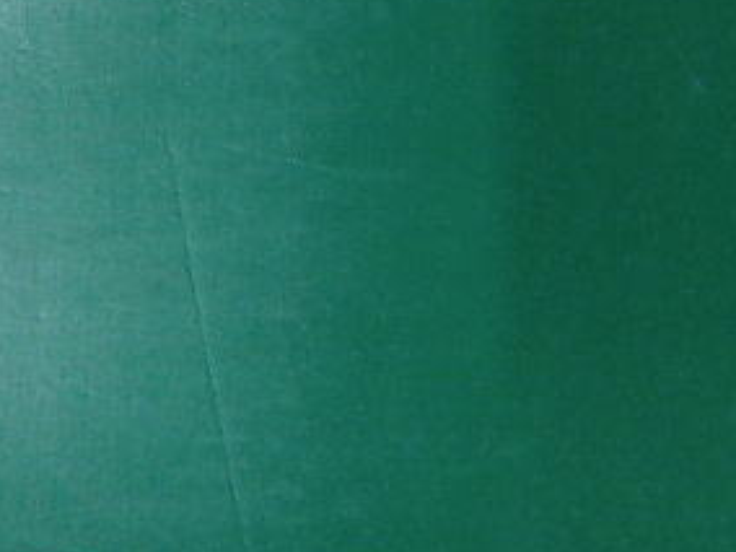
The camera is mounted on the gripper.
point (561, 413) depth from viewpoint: 27.6 centimeters
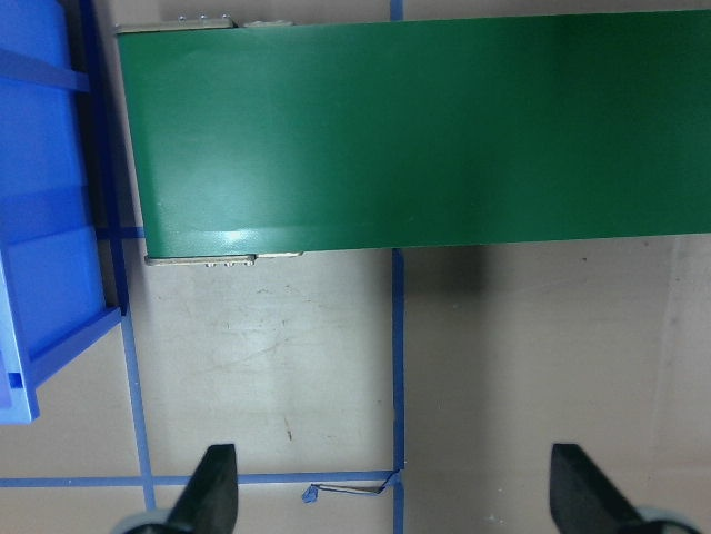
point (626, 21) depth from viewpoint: 35.1 centimeters
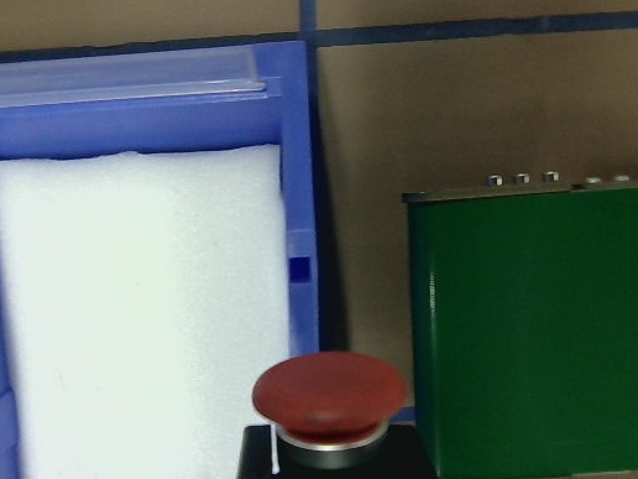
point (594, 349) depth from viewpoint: 31.4 centimeters
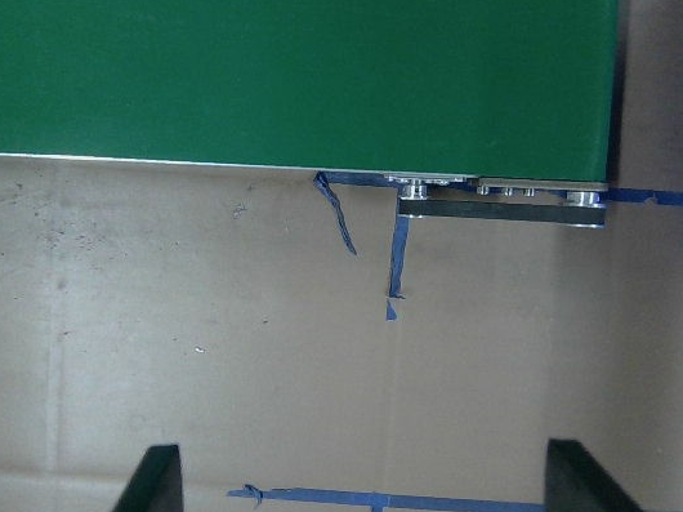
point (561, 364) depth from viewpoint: 44.8 centimeters
